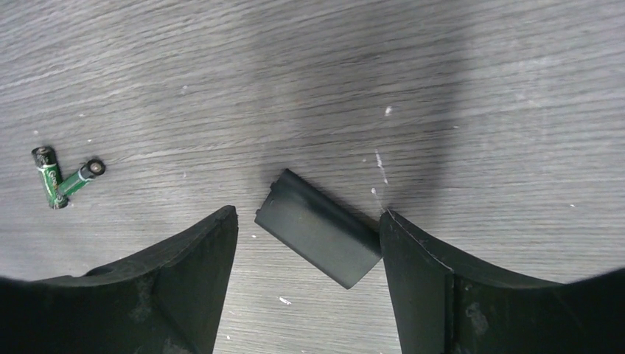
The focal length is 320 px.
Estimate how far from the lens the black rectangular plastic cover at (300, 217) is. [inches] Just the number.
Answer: 6.3
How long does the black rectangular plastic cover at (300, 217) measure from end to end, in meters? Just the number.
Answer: 0.062
